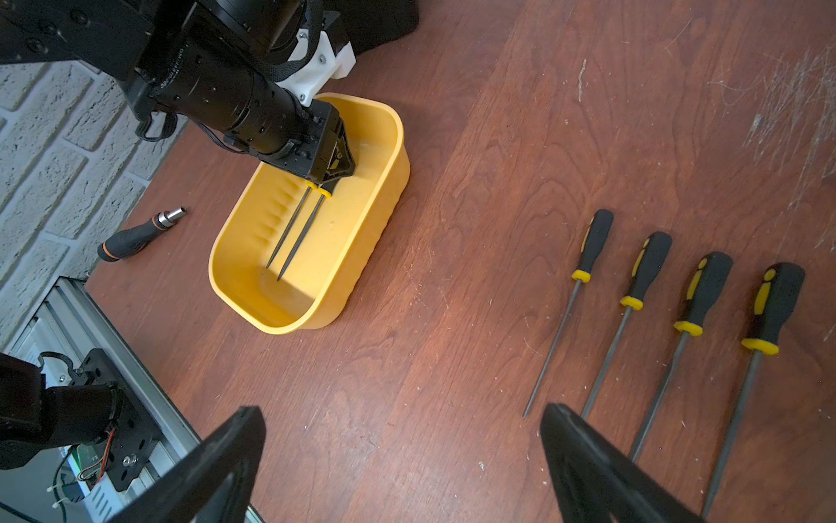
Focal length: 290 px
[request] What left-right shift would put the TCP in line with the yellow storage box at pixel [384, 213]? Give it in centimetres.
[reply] Left by 2.4 centimetres.
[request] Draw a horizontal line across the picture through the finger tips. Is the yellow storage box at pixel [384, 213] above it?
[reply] Yes.
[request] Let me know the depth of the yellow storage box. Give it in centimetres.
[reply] 31.2 centimetres.
